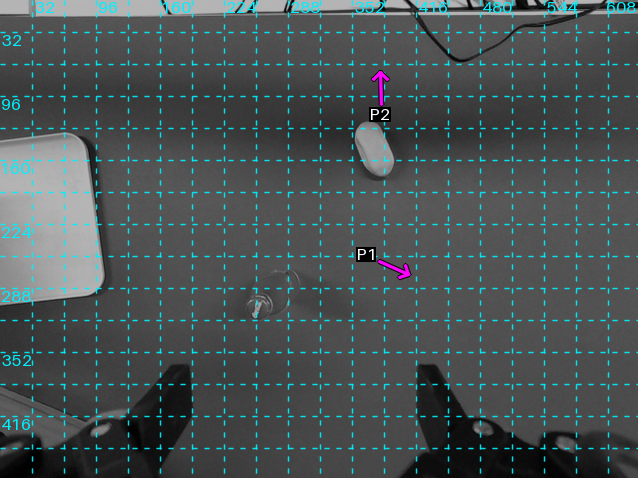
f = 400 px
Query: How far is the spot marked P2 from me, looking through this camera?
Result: 61.1 cm.
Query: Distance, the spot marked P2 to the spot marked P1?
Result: 31.8 cm.
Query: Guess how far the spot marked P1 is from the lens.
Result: 63.0 cm.
